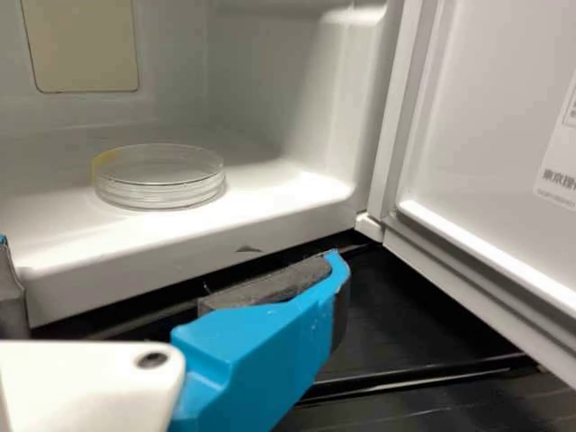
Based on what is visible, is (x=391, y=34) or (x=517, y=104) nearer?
(x=517, y=104)

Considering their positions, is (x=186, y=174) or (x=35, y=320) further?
(x=186, y=174)

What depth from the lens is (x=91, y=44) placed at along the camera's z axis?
43.6 centimetres

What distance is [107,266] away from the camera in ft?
0.754

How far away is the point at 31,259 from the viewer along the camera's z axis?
0.217 metres

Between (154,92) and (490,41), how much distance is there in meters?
0.390

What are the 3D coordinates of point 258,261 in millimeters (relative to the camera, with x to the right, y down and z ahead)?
(-20, 36, 303)

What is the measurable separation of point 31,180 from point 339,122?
9.71 inches

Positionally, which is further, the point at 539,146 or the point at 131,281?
the point at 131,281

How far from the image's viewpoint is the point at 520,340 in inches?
8.69

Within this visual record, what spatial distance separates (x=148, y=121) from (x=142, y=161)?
0.560 ft

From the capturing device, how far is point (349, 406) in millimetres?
230

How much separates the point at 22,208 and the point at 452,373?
0.300m

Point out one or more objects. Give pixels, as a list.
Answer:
- clear petri dish [160, 175]

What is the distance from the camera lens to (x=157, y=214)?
0.274 meters

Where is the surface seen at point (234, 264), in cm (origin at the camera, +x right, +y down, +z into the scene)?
(-3.6, 3.6, 28.6)

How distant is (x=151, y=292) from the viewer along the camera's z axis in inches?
10.50

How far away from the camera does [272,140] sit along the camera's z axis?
423 mm
